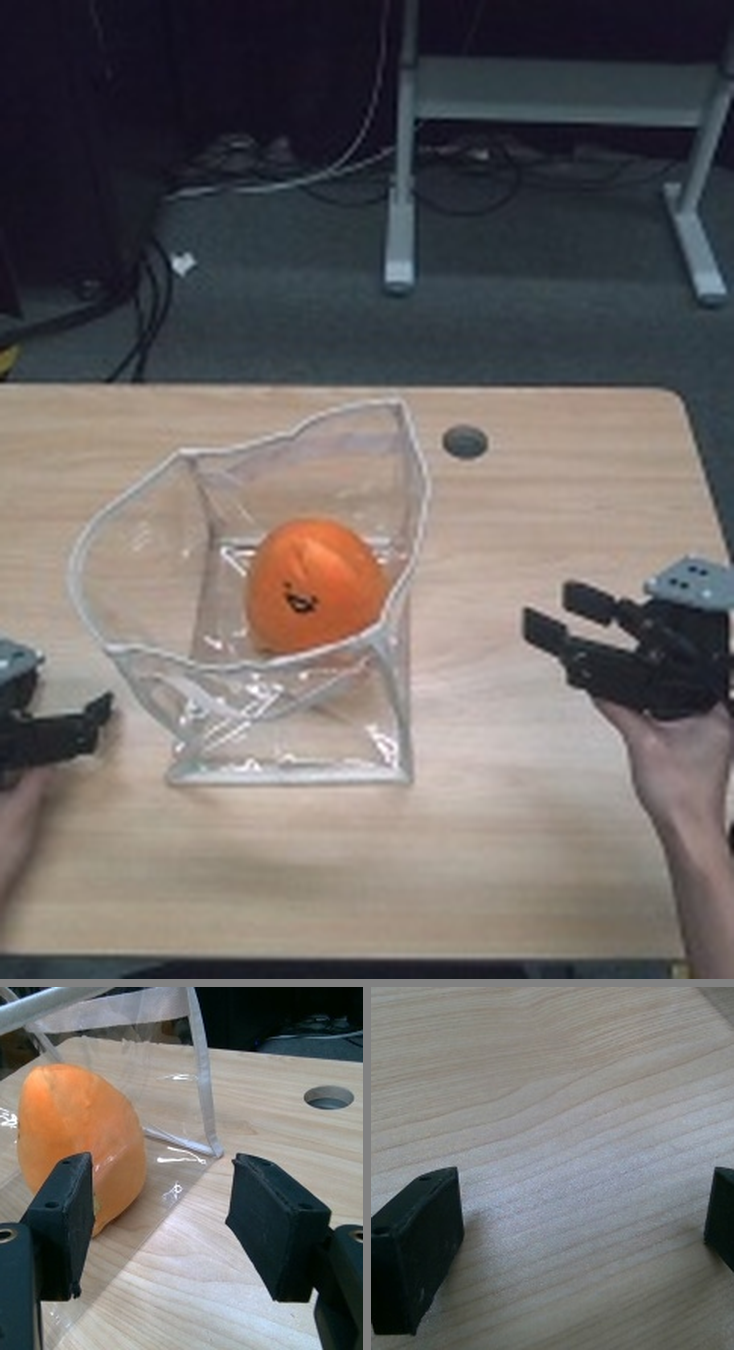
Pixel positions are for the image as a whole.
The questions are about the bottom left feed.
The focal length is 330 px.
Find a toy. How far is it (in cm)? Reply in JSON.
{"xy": [81, 1135], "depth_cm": 23.8}
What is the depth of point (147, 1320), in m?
0.237
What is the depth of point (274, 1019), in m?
1.716
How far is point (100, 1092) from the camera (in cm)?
25.9
